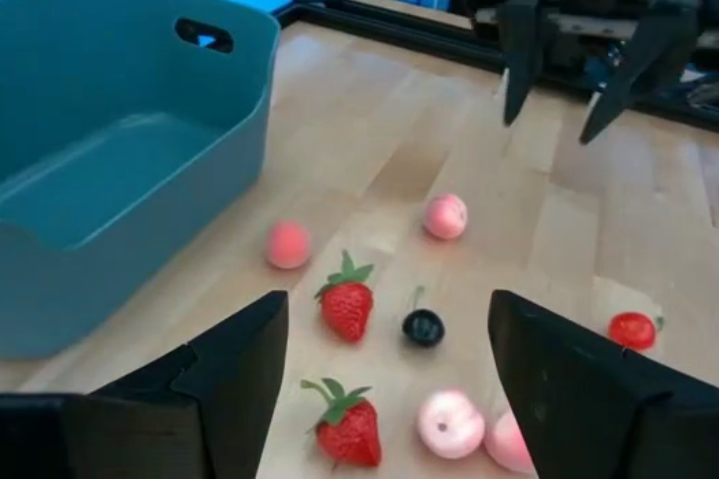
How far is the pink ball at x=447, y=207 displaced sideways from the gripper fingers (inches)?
2.4in right
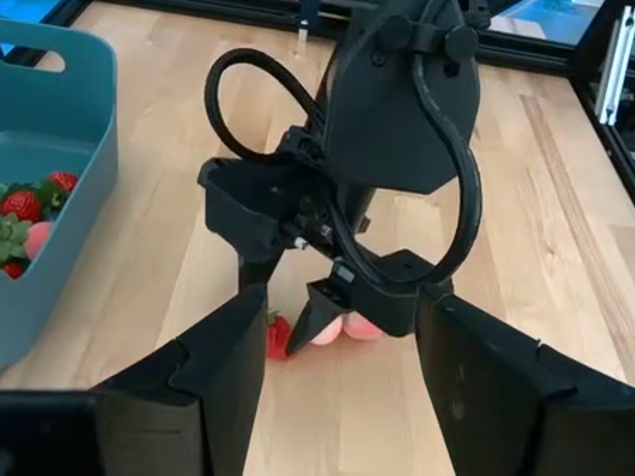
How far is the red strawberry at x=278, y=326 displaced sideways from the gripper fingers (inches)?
1.1in left
